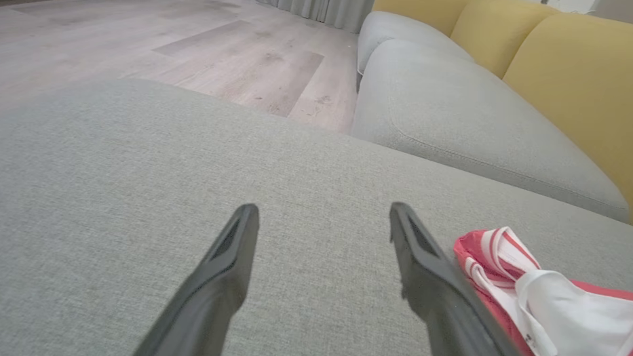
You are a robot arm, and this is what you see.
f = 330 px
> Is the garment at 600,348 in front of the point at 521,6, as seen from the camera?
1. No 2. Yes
2. Yes
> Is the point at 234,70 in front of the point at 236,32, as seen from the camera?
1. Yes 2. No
1. Yes
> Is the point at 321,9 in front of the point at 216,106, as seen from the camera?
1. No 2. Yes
1. No
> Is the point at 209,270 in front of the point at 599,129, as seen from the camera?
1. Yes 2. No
1. Yes
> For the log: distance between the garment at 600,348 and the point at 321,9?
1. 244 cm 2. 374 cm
2. 374 cm
